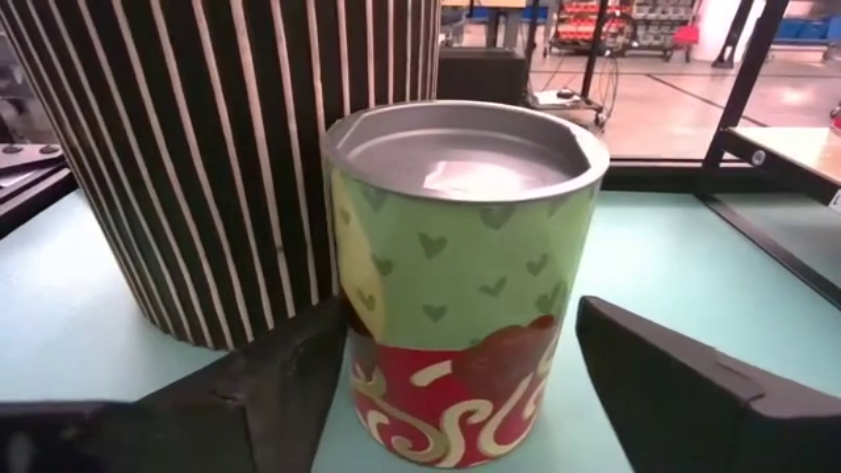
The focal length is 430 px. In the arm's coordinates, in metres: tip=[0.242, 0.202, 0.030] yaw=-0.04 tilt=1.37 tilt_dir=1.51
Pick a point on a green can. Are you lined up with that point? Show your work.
Green can: pixel (439, 363)
Going straight down, the gripper lands at: (447, 411)
Gap right in the image ≈ -0.007 m
Gap up in the image ≈ -0.022 m, ignoring height (the point only appears above the landing spot because of the viewpoint)
Image right, in the arm's axes = (cos(yaw), sin(yaw)) = (cos(-0.04), sin(-0.04)) = (0.999, -0.040)
Image up, in the arm's axes = (-sin(yaw), cos(yaw)) = (0.040, 0.999)
Move = gap right · image right + gap up · image up = -0.007 · (0.999, -0.040) + (-0.022) · (0.040, 0.999) = (-0.008, -0.022) m
Target = tip + move = (0.242, 0.202) + (-0.008, -0.022) = (0.234, 0.180) m
Distance to move = √((-0.008)² + (-0.022)²) = 0.023 m
Lined up (within 0.02 m)? 0.023 ≥ 0.02, so no
